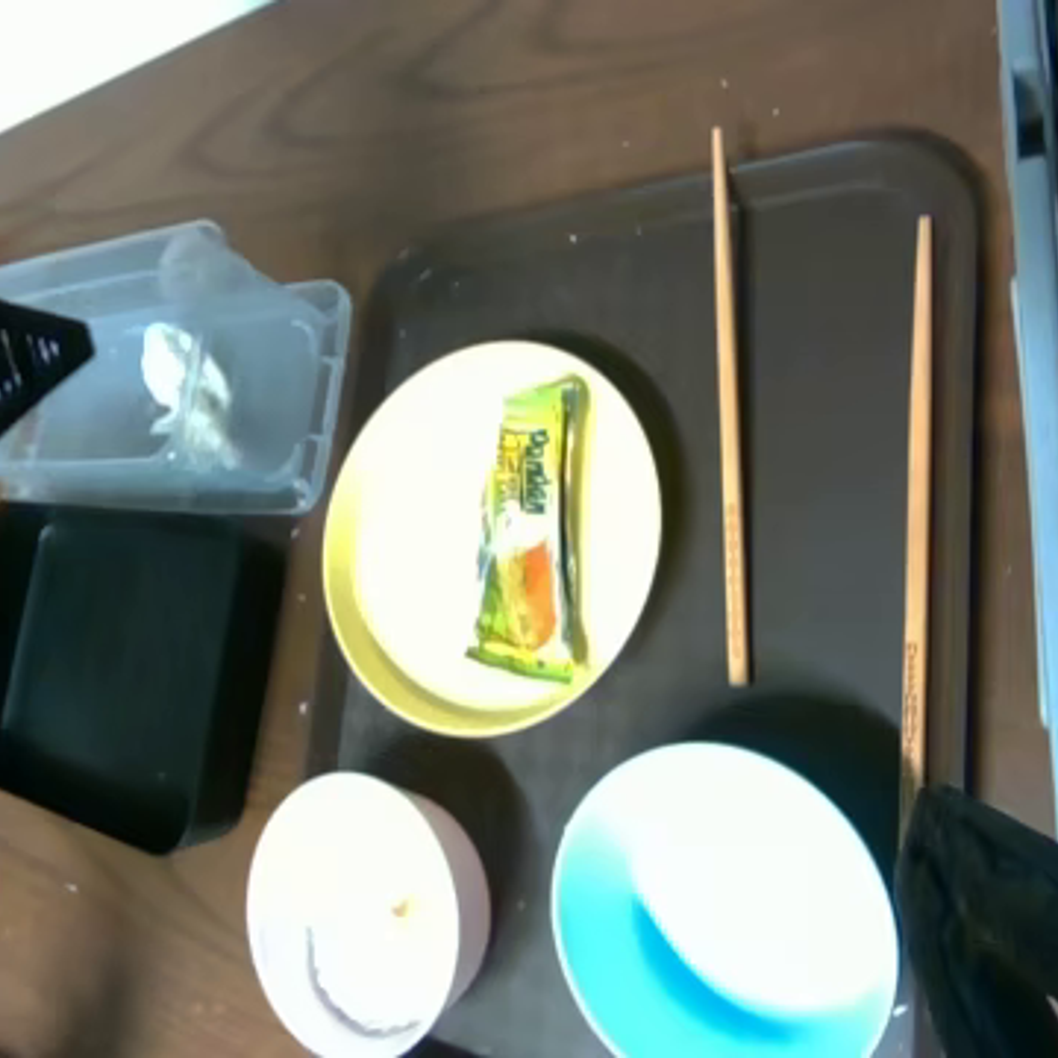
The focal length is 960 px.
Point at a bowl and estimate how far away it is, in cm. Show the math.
Pixel: (409, 486)
Edge pixels: (492, 345), (492, 733)
Span in the image = 733 - 345 = 388 px
Physical span ≈ 18.4 cm
Distance from the camera = focal length * physical span / span in the image = 960 * 18.4 / 388 = 45.5 cm
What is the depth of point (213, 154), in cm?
66.3
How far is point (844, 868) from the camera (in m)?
0.335
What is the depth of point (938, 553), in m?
0.346
